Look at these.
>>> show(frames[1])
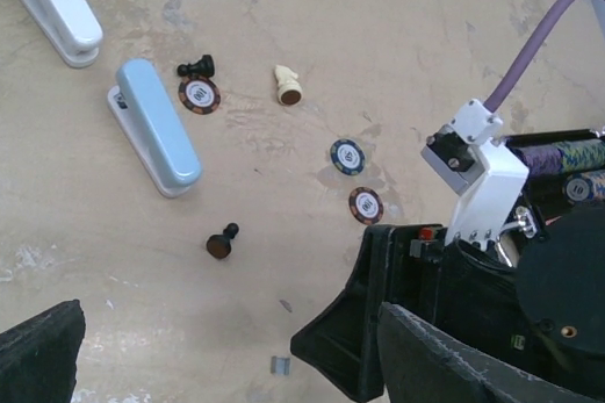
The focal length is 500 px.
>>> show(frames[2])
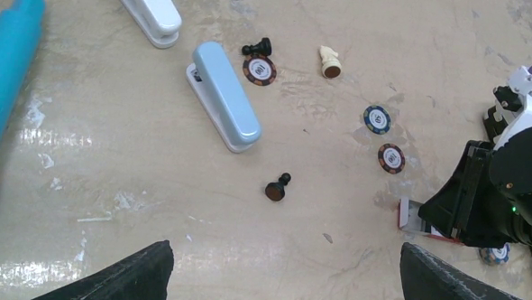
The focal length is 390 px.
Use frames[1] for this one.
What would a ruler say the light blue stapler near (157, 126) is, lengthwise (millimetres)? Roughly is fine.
105 mm
